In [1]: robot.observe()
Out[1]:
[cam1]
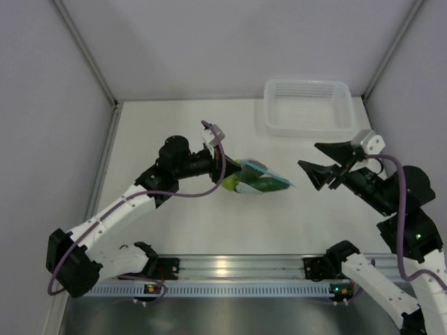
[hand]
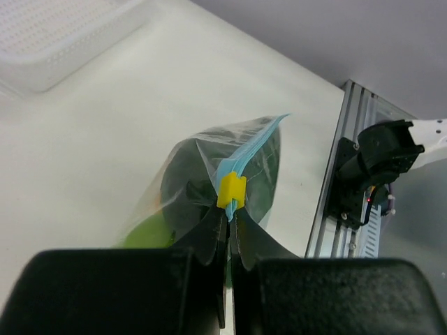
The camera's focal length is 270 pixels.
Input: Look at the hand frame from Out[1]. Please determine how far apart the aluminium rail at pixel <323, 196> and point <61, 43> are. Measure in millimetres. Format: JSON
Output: {"result_mm": 477}
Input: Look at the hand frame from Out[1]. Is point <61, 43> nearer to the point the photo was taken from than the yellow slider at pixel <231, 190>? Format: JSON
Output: {"result": false}
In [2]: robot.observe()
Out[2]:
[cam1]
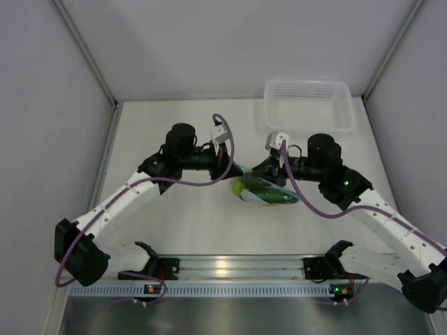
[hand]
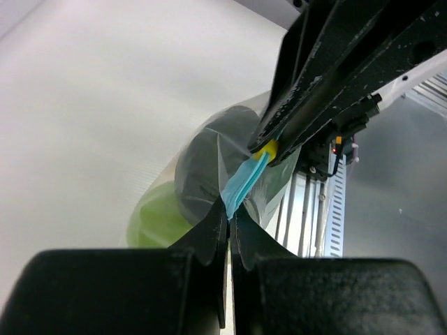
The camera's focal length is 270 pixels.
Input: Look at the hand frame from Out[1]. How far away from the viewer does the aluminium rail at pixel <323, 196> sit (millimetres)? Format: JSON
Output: {"result_mm": 505}
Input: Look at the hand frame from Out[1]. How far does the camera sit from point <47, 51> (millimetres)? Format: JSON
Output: {"result_mm": 341}
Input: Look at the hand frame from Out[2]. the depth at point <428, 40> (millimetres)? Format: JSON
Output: {"result_mm": 105}
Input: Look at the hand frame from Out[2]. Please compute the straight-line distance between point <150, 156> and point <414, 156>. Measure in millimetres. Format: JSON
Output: {"result_mm": 613}
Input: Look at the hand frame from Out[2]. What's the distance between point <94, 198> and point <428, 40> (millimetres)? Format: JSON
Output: {"result_mm": 372}
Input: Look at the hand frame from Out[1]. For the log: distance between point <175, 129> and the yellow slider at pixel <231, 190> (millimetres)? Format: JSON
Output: {"result_mm": 374}
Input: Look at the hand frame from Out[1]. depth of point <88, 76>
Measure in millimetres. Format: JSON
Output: {"result_mm": 464}
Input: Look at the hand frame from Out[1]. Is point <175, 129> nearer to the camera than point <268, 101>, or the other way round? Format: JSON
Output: {"result": "point <175, 129>"}
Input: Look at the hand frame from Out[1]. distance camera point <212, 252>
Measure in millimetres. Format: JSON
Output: {"result_mm": 75}
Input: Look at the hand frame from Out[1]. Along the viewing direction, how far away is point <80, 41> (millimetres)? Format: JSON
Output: {"result_mm": 382}
